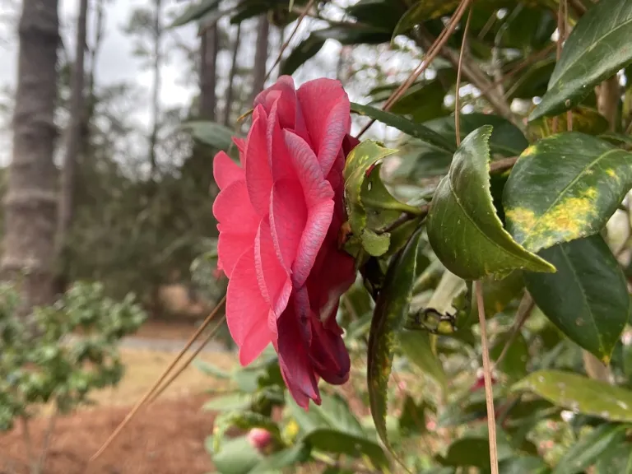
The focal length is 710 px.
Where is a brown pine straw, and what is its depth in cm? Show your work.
Pixel: (157, 382)
Edges: (90, 462), (225, 296)
Size in pixels = sqrt((225 - 90)^2 + (462 - 296)^2) = 214 px
Real size: about 7.0 cm
Depth = focal length * real size / size in pixels = 710 * 7.0 / 214 = 23.2 cm
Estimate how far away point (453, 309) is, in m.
0.26
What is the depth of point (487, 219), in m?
0.18
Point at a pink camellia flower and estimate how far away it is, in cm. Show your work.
Pixel: (290, 234)
Edges: (290, 78), (297, 401)
Size in pixels = sqrt((297 - 290)^2 + (401 - 78)^2) = 323 px
Real size: about 9.4 cm
Depth = focal length * real size / size in pixels = 710 * 9.4 / 323 = 20.7 cm
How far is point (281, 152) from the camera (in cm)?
20.3
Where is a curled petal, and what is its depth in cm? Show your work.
Pixel: (247, 309)
Edges: (243, 252), (251, 360)
Size in pixels = sqrt((251 - 243)^2 + (360 - 252)^2) = 108 px
Real size: about 3.3 cm
Depth = focal length * real size / size in pixels = 710 * 3.3 / 108 = 21.7 cm
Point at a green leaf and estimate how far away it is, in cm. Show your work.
Pixel: (390, 327)
Edges: (380, 438), (420, 229)
Size in pixels = sqrt((420 - 380)^2 + (438 - 229)^2) = 213 px
Real size: about 6.7 cm
Depth = focal length * real size / size in pixels = 710 * 6.7 / 213 = 22.3 cm
